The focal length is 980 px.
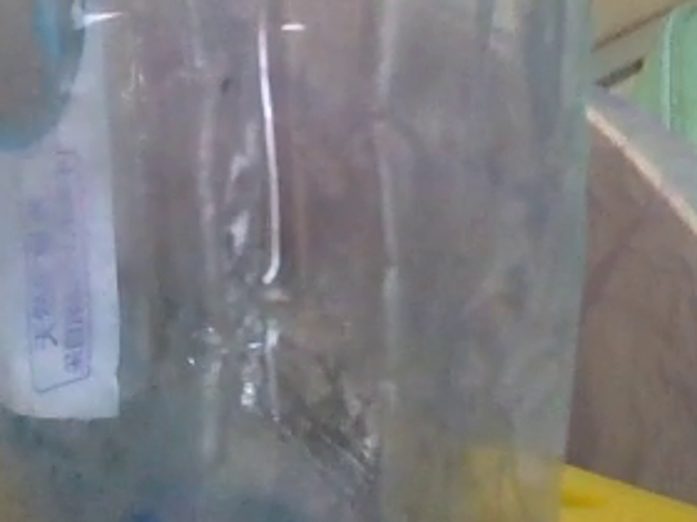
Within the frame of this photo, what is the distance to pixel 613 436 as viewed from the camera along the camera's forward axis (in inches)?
8.79

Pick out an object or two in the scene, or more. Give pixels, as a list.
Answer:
- tall clear bottle (212, 162)

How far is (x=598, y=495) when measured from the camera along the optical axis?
0.279 ft

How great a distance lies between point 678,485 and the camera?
0.199 m

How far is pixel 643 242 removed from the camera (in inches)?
7.74

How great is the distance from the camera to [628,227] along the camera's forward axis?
20.0 centimetres

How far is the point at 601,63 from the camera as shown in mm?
660

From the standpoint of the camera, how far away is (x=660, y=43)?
1.731ft

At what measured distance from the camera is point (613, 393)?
220 millimetres
